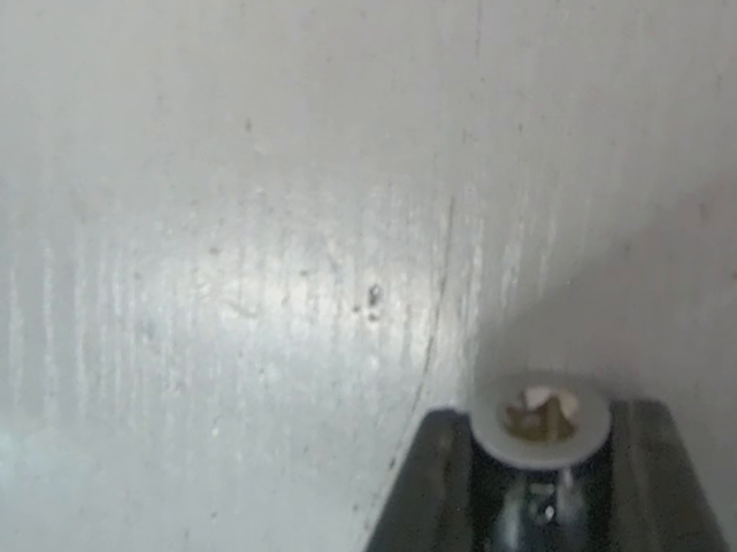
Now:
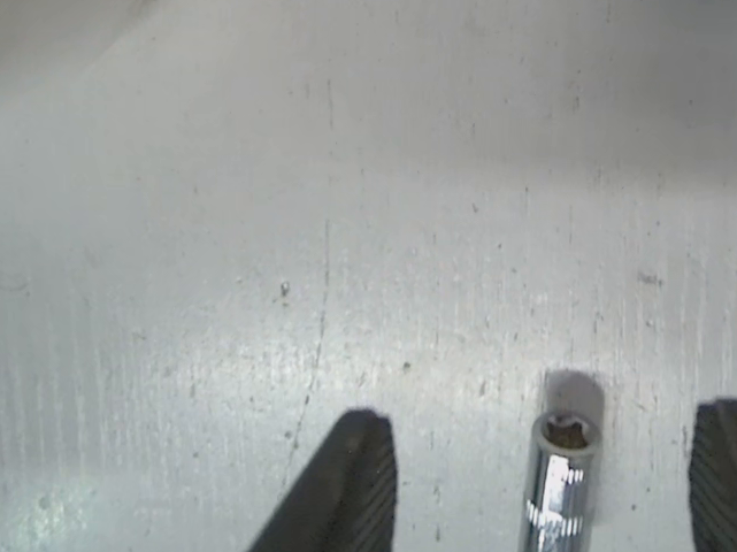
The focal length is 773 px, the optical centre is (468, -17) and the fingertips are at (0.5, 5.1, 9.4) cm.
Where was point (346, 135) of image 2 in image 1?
[501, 68]
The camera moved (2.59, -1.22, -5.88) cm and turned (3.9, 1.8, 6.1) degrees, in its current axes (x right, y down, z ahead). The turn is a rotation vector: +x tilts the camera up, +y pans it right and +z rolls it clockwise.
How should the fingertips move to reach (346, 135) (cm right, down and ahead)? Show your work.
In image 1: (501, 68)
Lens distortion: small
With the camera's turn undone = (501, 68) rotated by (-3.9, -1.8, -6.1) degrees = (489, 119)
Shift in x = 489 - 346 = 143 px
Pixels from centre = 489 - 468 = 21 px
Depth = (focal length · move right - pixels from centre · move ahead) / shift = (773 · 2.59 - 21 · (-5.88)) / 143 = (2002.07 - (-123.48)) / 143 = 2125.55 / 143 = 14.9 cm
Right of the camera ≈ -2.3 cm
Down from the camera ≈ 2.7 cm
From the fingertips = (right, down, depth) - fingertips = (-2.3, 2.7, 14.9) - (0.5, 5.1, 9.4) = (-2.8, -2.4, 5.5) cm
Between the fingers? no
